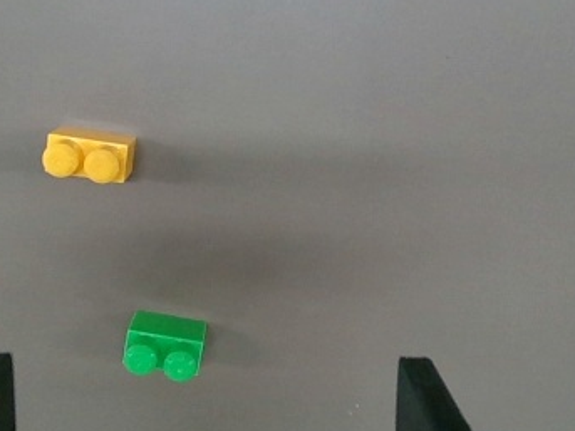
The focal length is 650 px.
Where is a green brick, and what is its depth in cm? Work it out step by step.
Pixel: (165, 342)
Edge pixels: (125, 340), (201, 353)
Apparent size = √((201 − 125)² + (353 − 340)²) = 77 px
Actual size ≈ 6.3 cm
Depth = focal length × actual size / apparent size = 650 × 6.3 / 77 = 53.2 cm
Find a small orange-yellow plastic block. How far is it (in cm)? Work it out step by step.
Pixel: (79, 151)
Edge pixels: (45, 149), (133, 162)
Apparent size = √((133 − 45)² + (162 − 149)²) = 89 px
Actual size ≈ 6.6 cm
Depth = focal length × actual size / apparent size = 650 × 6.6 / 89 = 48.2 cm
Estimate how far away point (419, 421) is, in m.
0.135
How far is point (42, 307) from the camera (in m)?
0.561
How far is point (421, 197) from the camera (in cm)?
54.7
